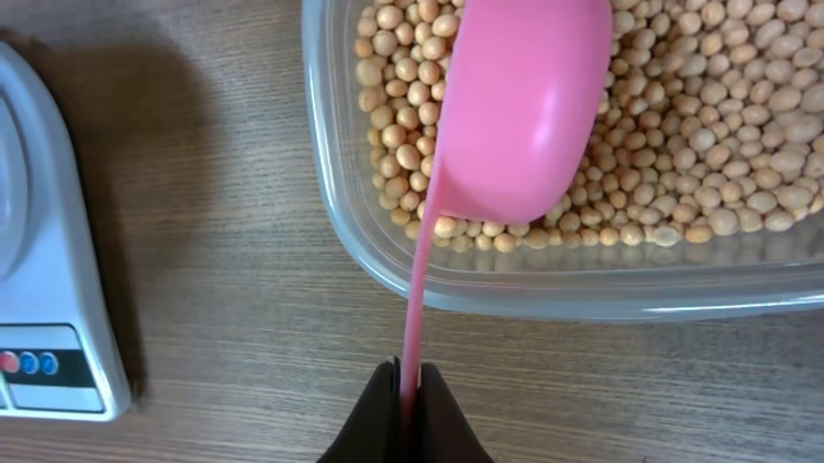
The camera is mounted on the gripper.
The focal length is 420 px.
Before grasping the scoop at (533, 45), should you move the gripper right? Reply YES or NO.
YES
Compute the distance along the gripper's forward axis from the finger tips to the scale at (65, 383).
4 inches
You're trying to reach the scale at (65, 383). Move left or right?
left
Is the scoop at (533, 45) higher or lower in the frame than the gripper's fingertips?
higher
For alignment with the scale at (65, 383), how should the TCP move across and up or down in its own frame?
left by 7 inches and down by 4 inches
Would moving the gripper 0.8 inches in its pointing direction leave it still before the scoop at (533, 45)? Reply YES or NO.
YES
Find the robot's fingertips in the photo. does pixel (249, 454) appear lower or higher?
lower
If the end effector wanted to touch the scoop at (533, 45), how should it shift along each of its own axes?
right by 1 inch, up by 3 inches and forward by 2 inches
